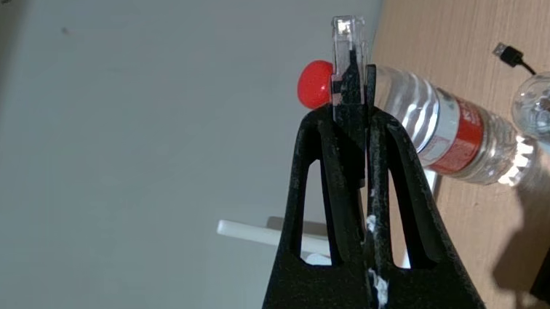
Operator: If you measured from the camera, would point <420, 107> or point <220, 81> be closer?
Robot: point <420, 107>
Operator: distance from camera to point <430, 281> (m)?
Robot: 0.079 m
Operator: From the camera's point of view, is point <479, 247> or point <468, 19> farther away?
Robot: point <468, 19>
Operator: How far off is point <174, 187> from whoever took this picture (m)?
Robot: 0.505 m
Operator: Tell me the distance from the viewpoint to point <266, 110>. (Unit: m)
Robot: 0.551 m
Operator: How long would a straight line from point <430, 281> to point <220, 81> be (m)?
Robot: 0.462 m
